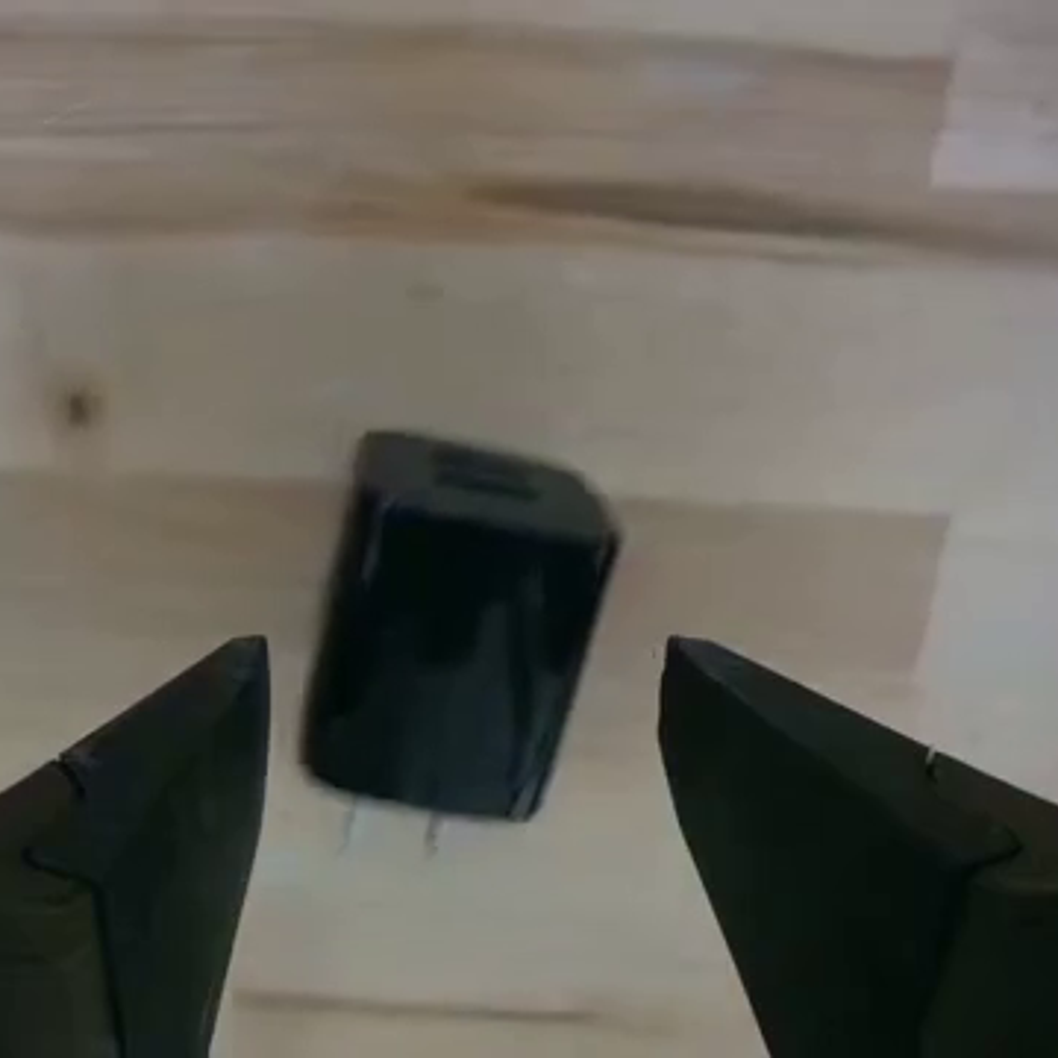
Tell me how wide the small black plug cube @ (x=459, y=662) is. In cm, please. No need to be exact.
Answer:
3
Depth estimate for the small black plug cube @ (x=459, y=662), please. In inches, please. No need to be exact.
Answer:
5
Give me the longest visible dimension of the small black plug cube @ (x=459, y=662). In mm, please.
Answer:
48
